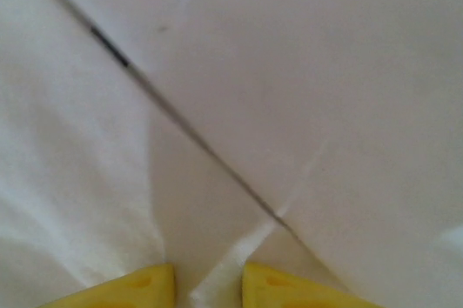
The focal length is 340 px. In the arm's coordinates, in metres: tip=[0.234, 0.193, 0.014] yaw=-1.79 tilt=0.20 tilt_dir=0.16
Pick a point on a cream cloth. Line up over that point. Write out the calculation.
Cream cloth: pixel (225, 289)
Going straight down, the gripper lands at: (208, 276)
Gap right in the image ≈ 0.005 m
Gap up in the image ≈ -0.005 m
Image right, in the arm's axes = (cos(yaw), sin(yaw)) = (cos(-1.79), sin(-1.79)) = (-0.217, -0.976)
Image up, in the arm's axes = (-sin(yaw), cos(yaw)) = (0.976, -0.217)
Move = gap right * image right + gap up * image up = 0.005 * (-0.217, -0.976) + (-0.005) * (0.976, -0.217) = (-0.006, -0.004) m
New position = tip + move = (0.234, 0.193) + (-0.006, -0.004) = (0.228, 0.189) m
Distance to move = sqrt((-0.006)^2 + (-0.004)^2) = 0.007 m
Lined up before the move (within 0.02 m)? 0.007 < 0.02, so yes
